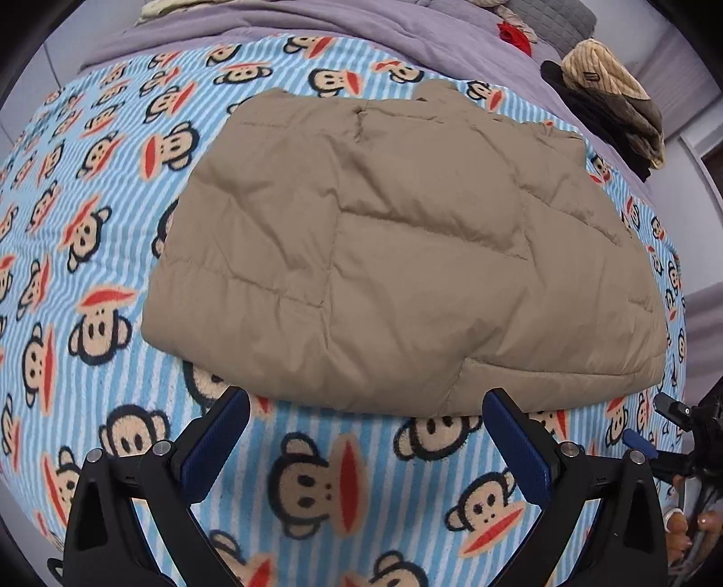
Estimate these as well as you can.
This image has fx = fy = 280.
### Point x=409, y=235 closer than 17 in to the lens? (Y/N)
Y.

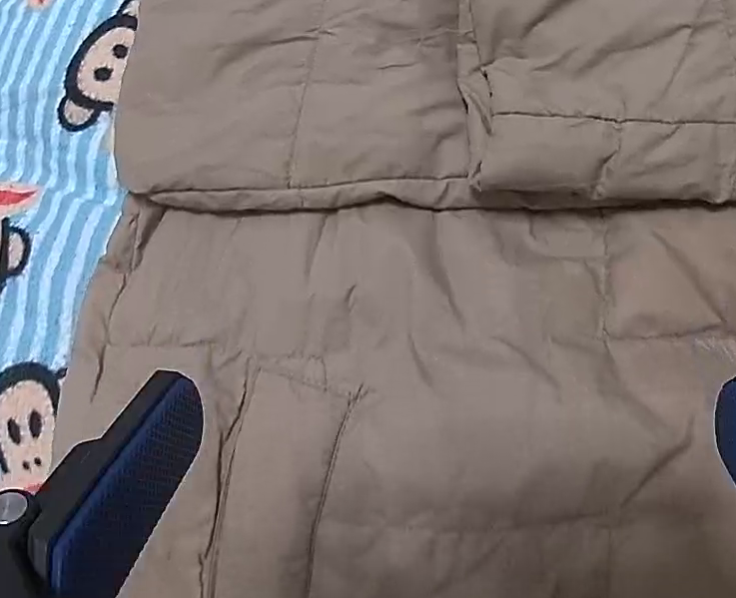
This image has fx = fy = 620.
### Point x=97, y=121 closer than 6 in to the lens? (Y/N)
N.

